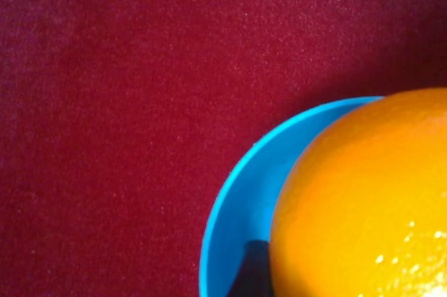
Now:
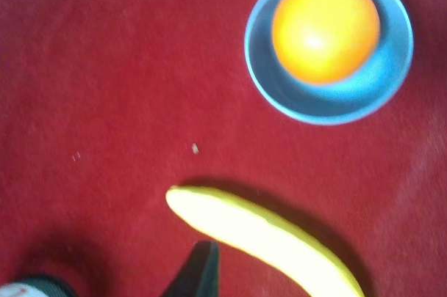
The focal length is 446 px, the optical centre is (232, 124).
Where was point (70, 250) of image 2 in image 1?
out of view
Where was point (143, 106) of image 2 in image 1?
out of view
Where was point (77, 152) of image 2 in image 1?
out of view
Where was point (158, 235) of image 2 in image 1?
out of view
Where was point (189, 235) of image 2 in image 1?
out of view
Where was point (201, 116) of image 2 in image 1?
out of view
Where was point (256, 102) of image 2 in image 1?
out of view
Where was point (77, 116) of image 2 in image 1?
out of view
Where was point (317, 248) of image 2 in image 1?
out of view
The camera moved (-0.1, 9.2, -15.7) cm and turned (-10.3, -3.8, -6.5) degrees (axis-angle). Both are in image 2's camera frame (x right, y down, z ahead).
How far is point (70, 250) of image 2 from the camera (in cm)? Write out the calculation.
Match in image 1: out of view, so can't triangulate
Depth by eye ≈ 39.0 cm
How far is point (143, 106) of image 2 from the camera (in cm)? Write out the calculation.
Match in image 1: out of view, so can't triangulate
Depth by eye ≈ 38.3 cm
